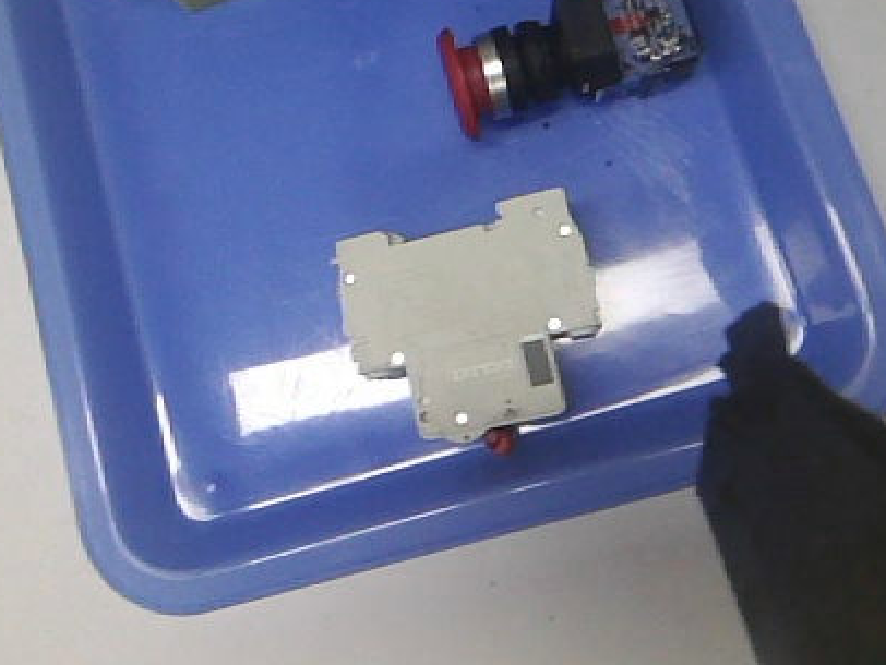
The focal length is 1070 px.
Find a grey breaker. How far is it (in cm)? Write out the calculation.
Pixel: (472, 315)
Endpoints: (355, 362), (597, 303)
Apparent size = √((597 − 355)² + (362 − 303)²) = 249 px
Actual size ≈ 7.4 cm
Distance = focal length × actual size ÷ apparent size = 1070 × 7.4 ÷ 249 = 31.8 cm
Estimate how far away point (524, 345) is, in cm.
31.5
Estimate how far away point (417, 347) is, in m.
0.32
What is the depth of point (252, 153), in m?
0.39
